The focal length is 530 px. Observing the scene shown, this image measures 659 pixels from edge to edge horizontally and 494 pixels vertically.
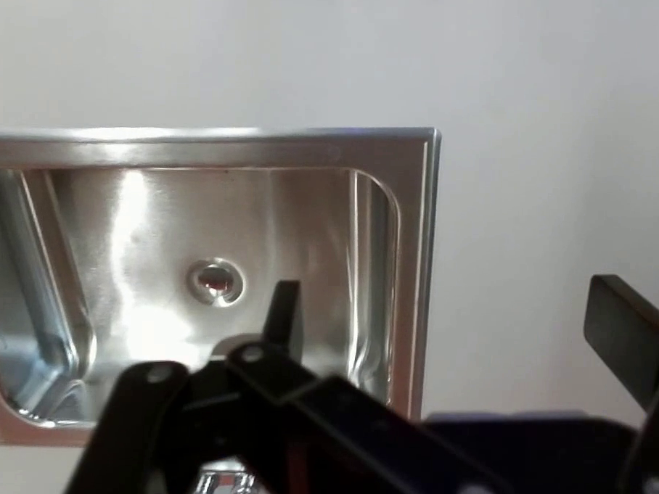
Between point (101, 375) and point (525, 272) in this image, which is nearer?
point (525, 272)

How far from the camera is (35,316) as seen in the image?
628mm

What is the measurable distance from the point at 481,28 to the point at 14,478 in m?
0.713

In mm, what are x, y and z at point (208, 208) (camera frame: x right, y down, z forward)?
(-129, -41, 569)

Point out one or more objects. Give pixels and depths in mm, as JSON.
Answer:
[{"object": "counter", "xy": [514, 201], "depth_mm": 447}, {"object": "sink", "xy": [417, 260], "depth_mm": 478}]

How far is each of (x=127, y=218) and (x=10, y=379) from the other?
223 mm

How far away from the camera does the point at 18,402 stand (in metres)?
0.602

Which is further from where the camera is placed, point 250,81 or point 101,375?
point 101,375

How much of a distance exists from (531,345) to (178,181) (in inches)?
15.44

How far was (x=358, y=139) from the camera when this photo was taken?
429mm

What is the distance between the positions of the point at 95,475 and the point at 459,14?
38.8 centimetres

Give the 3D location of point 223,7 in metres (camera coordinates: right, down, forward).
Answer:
(-0.079, -0.178, 0.394)

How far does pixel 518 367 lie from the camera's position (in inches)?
20.74

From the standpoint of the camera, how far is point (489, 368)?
53.0 cm

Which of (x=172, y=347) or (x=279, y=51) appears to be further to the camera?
(x=172, y=347)

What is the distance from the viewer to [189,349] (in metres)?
0.660

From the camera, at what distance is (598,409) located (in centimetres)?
54.5

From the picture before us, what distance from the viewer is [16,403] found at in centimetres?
60.1
